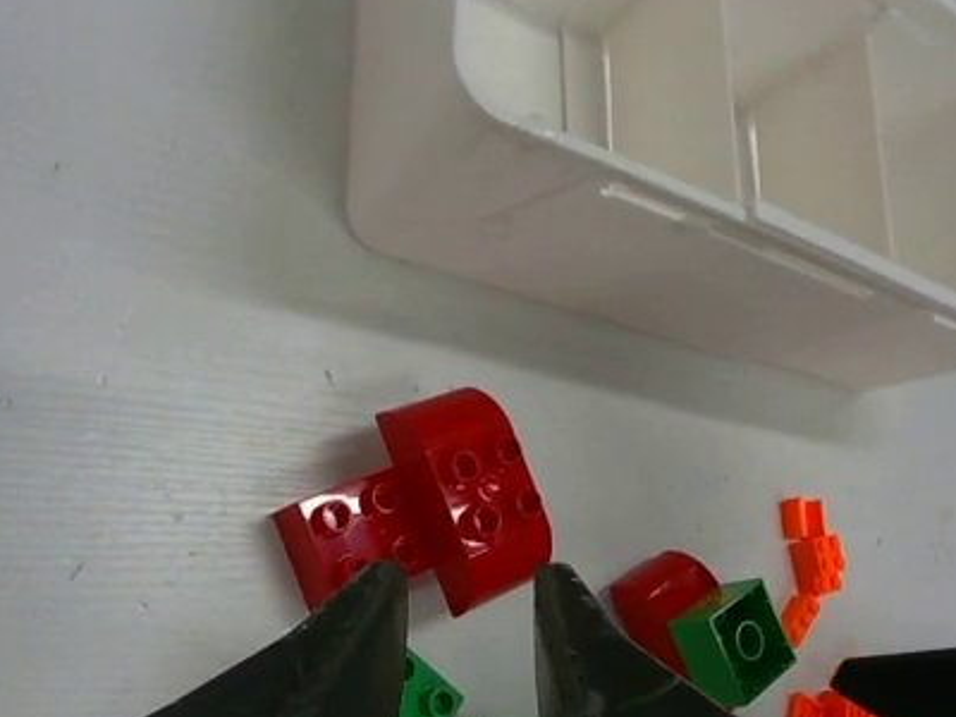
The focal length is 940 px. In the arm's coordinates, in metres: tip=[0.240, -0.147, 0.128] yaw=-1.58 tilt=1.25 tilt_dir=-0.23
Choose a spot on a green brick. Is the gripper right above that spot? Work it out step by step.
Green brick: at (730, 634)
Where the gripper would land: (236, 657)
Offset right in the picture ~ 0.149 m
Offset up in the picture ~ 0.012 m
Picture right, in the arm's axes = (cos(yaw), sin(yaw)) = (cos(-1.58), sin(-1.58)) = (-0.009, -1.000)
Picture up, in the arm's axes = (-sin(yaw), cos(yaw)) = (1.000, -0.009)
Move = offset right * picture right + offset up * picture up = 0.149 * (-0.009, -1.000) + 0.012 * (1.000, -0.009) = (0.011, -0.149) m
New position = tip + move = (0.240, -0.147) + (0.011, -0.149) = (0.251, -0.296) m
Length of the move = sqrt(0.011**2 + (-0.149)**2) = 0.149 m
Lined up (within 0.02 m)? 0.149 >= 0.02, so no
